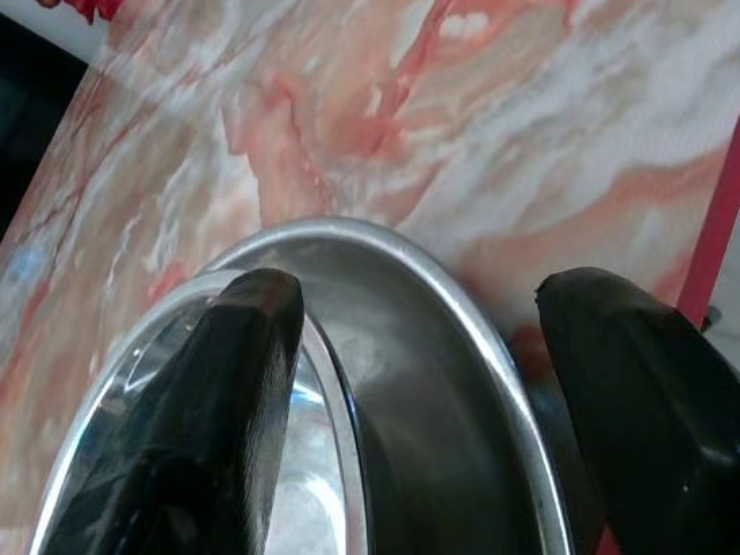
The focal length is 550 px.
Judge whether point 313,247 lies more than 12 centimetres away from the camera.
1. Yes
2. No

1

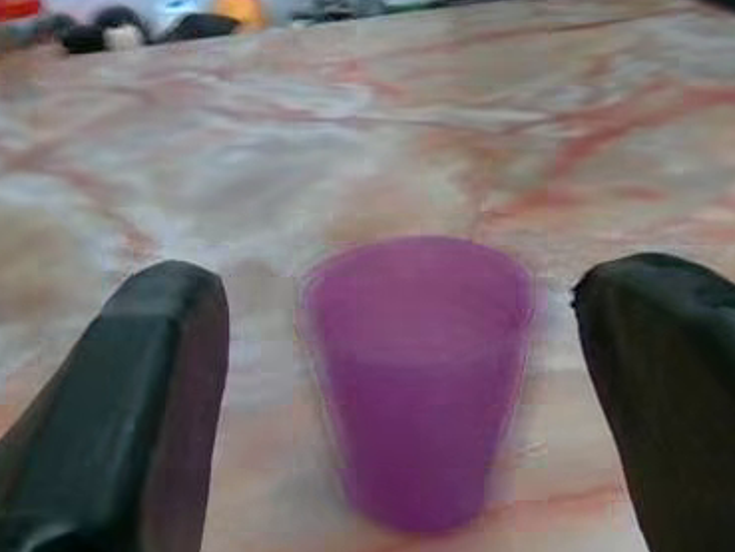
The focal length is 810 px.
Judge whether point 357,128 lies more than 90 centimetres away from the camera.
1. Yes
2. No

2

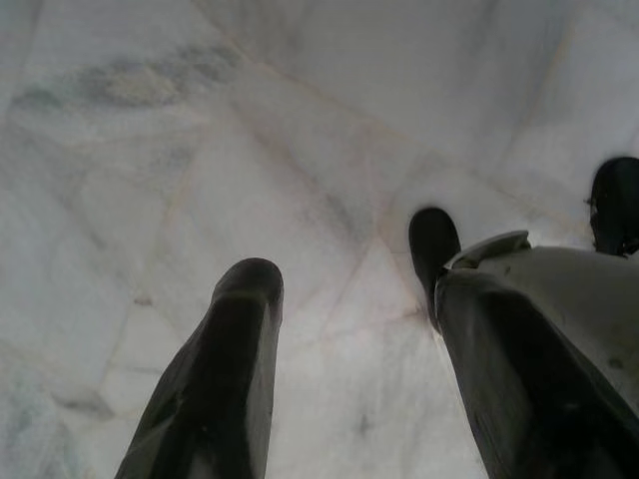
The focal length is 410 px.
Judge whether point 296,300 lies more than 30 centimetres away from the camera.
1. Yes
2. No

1

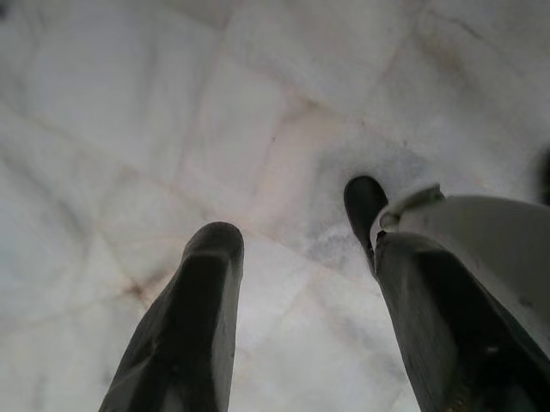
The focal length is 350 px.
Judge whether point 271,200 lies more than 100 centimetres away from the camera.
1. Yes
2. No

2

